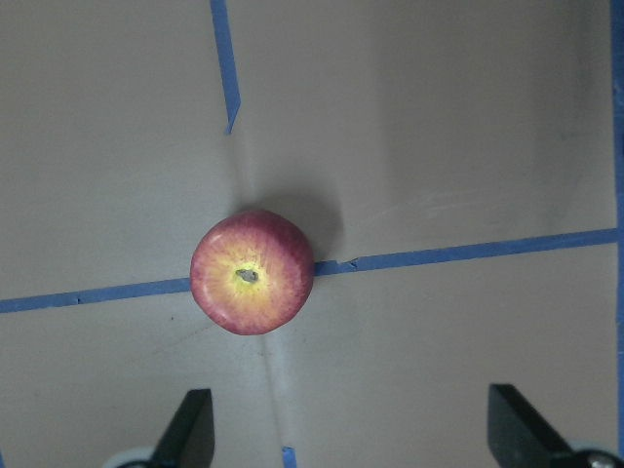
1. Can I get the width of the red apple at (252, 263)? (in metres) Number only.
0.073
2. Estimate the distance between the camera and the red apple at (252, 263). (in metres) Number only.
0.255
